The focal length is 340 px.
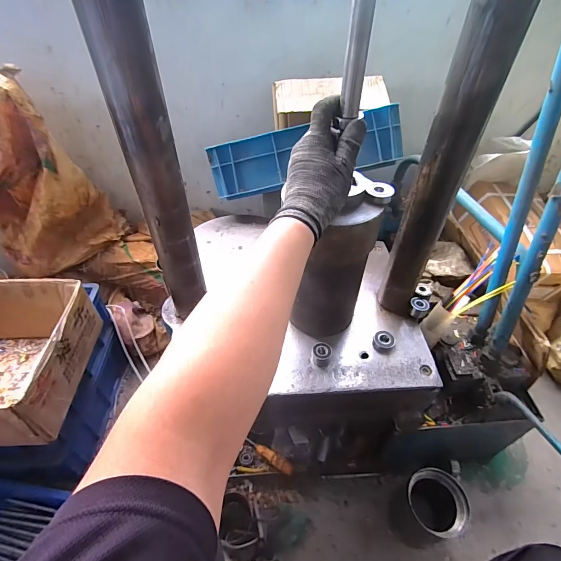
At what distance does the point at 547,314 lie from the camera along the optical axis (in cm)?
100.9

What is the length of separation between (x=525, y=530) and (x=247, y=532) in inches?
26.36

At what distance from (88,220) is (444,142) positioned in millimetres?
1019

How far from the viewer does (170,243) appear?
1.708 feet

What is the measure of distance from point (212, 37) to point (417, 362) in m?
0.92

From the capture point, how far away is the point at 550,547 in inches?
15.21

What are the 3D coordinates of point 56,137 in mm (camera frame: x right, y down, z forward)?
(-657, -420, 1012)

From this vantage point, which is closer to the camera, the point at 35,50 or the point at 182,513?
the point at 182,513

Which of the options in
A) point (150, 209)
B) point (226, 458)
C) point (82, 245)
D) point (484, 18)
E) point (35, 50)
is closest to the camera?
point (226, 458)

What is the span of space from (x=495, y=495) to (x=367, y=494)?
0.33 metres

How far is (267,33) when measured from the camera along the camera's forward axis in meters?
0.86

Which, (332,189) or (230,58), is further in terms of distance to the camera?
(230,58)

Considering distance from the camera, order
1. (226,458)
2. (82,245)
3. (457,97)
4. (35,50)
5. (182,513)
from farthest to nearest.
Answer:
(82,245)
(35,50)
(457,97)
(226,458)
(182,513)

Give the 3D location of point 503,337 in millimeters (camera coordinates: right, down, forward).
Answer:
(414, 105, 614)

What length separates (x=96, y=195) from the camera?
1054 mm

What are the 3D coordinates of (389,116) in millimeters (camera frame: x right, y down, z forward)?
(237, -356, 729)

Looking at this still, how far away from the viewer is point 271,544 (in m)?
0.72

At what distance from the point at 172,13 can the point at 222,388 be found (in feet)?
3.17

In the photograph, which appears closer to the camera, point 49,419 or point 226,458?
point 226,458

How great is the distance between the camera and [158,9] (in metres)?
0.82

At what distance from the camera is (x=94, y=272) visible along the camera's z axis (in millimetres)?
1038

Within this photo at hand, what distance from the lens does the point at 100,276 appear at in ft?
3.41

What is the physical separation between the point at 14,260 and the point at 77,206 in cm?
25.6
